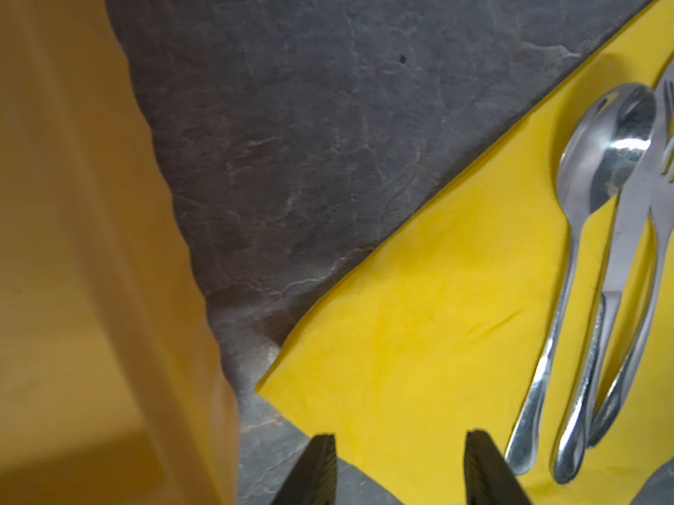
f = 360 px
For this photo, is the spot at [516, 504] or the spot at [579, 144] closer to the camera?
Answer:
the spot at [516, 504]
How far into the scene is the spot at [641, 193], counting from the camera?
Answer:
0.132 metres
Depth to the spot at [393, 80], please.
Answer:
0.114 metres
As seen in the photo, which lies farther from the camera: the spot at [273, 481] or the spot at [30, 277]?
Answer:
the spot at [273, 481]
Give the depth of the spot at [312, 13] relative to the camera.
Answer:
0.107 metres
